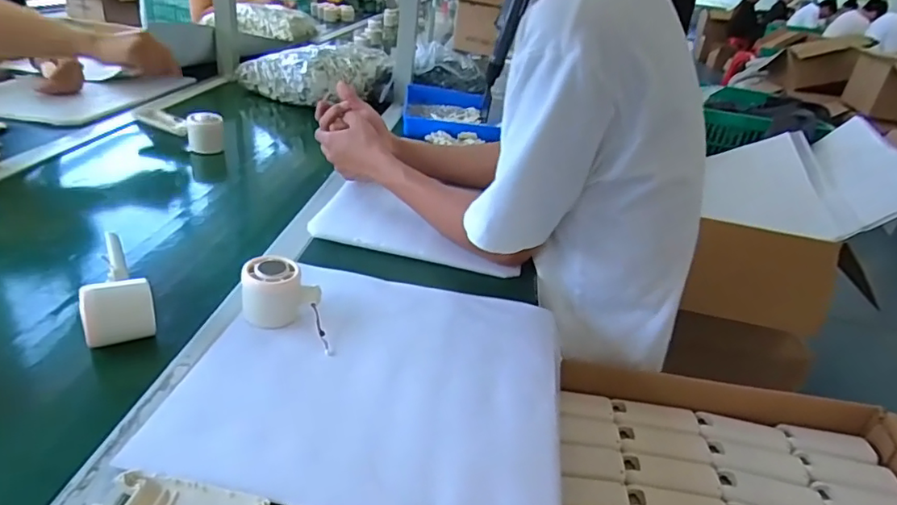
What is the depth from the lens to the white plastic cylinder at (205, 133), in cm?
93.2
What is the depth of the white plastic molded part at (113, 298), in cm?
54.7
